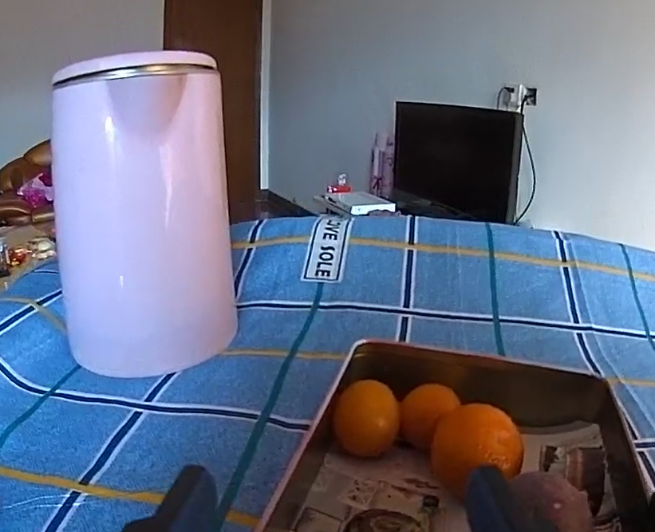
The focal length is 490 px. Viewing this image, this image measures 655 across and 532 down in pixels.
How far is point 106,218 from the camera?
287mm

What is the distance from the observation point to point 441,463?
0.675 feet

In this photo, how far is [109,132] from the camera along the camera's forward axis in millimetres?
270

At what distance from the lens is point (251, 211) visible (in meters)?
4.270

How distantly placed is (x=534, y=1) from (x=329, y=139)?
1.932 metres

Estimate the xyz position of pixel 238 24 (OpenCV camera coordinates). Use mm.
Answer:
(-804, -2232, 4021)

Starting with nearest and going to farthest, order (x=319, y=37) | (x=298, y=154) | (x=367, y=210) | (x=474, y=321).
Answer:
(x=474, y=321) → (x=367, y=210) → (x=319, y=37) → (x=298, y=154)

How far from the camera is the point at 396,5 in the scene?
7.786 feet

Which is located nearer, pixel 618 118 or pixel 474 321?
pixel 474 321

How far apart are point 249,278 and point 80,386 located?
19.2 cm

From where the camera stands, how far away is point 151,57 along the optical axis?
0.876 feet

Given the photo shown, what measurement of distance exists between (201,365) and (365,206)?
78.29 inches

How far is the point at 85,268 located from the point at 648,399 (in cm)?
40.7

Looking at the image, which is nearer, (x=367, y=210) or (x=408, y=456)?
(x=408, y=456)

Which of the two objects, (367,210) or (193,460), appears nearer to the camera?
(193,460)

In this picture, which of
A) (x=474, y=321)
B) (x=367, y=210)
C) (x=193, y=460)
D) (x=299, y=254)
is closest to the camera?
(x=193, y=460)

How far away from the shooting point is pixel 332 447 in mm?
247

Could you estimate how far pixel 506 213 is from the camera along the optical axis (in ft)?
5.408

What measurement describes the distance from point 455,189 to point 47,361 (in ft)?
5.809

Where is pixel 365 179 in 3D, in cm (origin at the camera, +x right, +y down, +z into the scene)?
(22.6, -52.1, 290.3)

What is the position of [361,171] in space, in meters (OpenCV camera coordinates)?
(0.200, -0.577, 2.938)

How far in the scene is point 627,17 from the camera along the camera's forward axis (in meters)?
1.200

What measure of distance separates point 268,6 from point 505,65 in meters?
3.091
